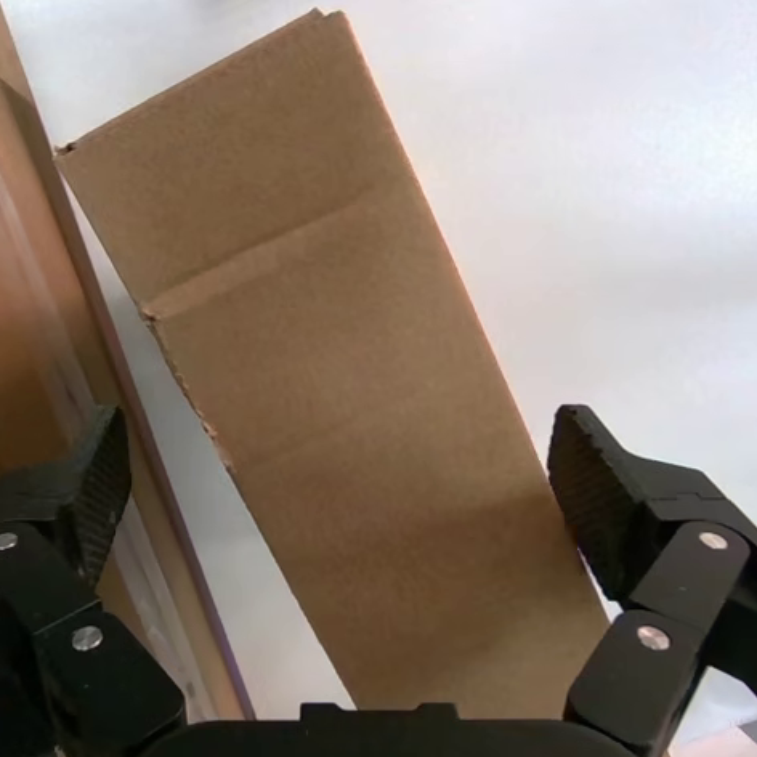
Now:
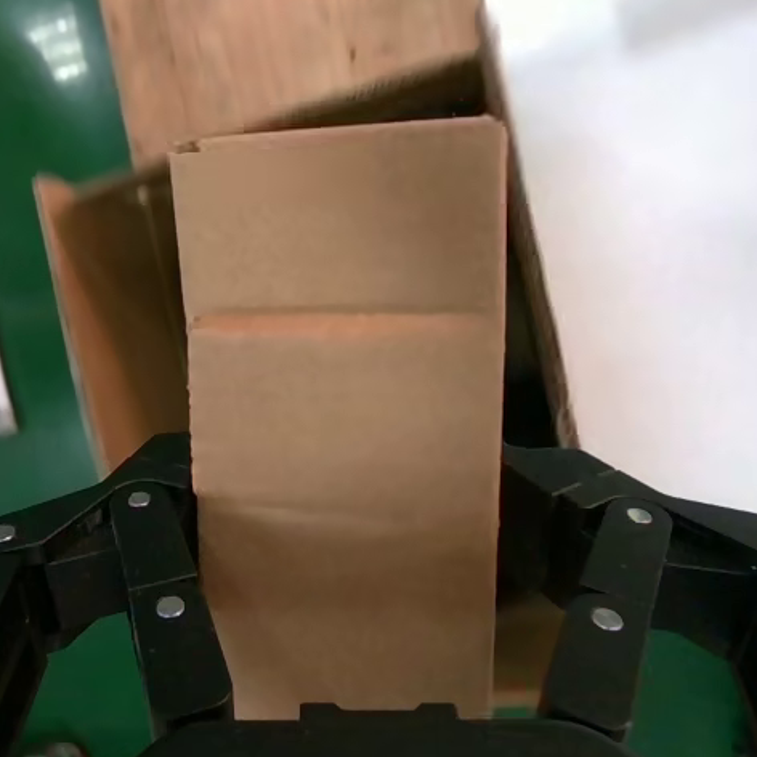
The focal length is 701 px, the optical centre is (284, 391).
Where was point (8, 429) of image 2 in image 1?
out of view
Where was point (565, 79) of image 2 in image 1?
[115, 45]
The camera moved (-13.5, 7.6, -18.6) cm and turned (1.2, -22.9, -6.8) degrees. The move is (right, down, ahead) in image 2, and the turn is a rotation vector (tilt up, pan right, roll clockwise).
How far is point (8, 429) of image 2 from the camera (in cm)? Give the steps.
In image 1: out of view, so can't triangulate
Depth ≈ 147.0 cm
